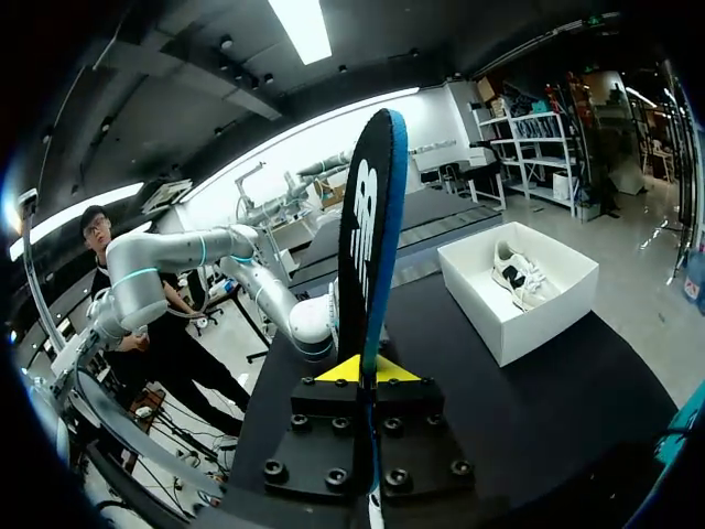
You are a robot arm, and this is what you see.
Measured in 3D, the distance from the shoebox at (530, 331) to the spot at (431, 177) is 360.3 centimeters.
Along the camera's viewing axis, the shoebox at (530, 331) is 36.4 centimeters out.
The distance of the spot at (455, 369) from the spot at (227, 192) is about 547.1 centimeters.
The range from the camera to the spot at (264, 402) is 54.2 centimeters.
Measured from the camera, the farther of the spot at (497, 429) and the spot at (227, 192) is the spot at (227, 192).
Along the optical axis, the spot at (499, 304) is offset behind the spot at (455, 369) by 10.9 centimeters.
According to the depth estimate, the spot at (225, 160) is 386.4 centimeters from the camera.
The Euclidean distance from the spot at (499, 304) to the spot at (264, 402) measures 72.3 centimeters.
